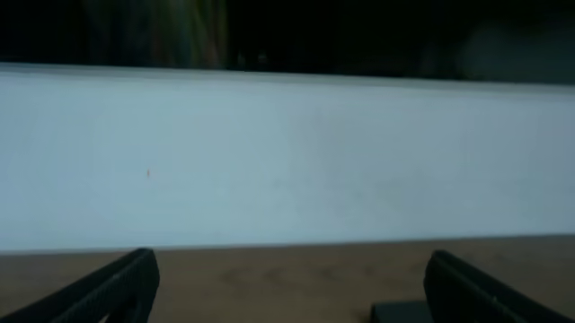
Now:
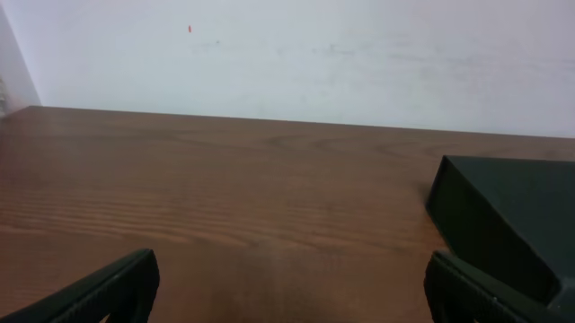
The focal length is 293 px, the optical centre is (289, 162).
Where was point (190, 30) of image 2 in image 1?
[151, 176]
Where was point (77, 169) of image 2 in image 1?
out of view
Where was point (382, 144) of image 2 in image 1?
[330, 266]
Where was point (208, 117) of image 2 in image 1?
[169, 250]
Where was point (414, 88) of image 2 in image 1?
[353, 209]
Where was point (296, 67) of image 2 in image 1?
[249, 201]
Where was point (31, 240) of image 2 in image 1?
out of view
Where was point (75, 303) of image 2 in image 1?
on the gripper
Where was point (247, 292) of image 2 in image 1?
out of view
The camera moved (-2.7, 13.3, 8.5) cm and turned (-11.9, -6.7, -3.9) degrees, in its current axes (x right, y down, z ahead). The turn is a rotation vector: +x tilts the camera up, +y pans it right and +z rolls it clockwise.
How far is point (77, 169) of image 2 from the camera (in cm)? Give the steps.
Match in image 1: out of view, so can't triangulate
Estimated depth ≈ 42.8 cm
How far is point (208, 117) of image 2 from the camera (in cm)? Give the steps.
Match in image 1: (169, 250)
Lens distortion: small
With the camera's turn undone = (169, 250) rotated by (11.9, 6.7, 3.9) degrees = (208, 178)
Parallax in y = 178 − 117 = 61 px
Pixels from centre = 178 − 162 = 16 px
Depth = (focal length × move down − pixels from centre × move ahead) ÷ parallax = (293 × 13.3 − 16 × 8.5) ÷ 61 = (3896.9 − 136) ÷ 61 = 3760.9 ÷ 61 = 61.7 cm
